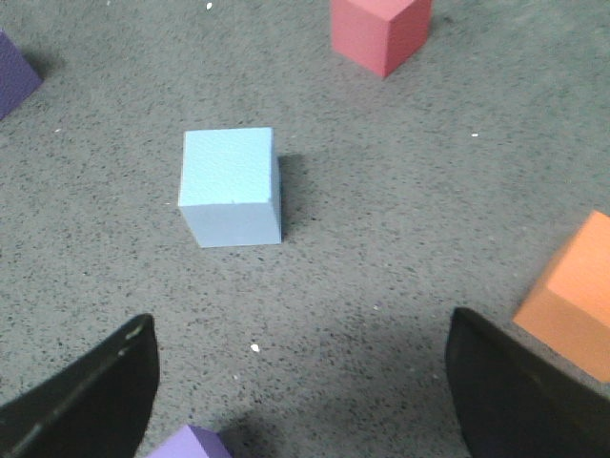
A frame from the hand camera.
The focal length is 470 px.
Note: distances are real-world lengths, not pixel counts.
Between point (208,58) and point (376,155), what's the distance? A rough figure will do. About 7 in.
How far is point (102,358) away from point (172,87)? A rough figure will do. ~15 in
From this vantage point, how far off is point (112,94)? A rough figure will do. Around 17 in.
how far away is point (136,68) from the camera in this shot
A rough figure will do. 17 in.
how far between point (153,82) and point (136,68)
A rough figure will do. About 1 in.
Along the viewing direction, how far away is point (153,82)? A rough figure will do. I'd say 17 in.
Check whether the distance from the camera to point (376,155) is below 8.3 in. no
Estimate how far from the lens point (172,87) is. A rough figure will do. Roughly 17 in.
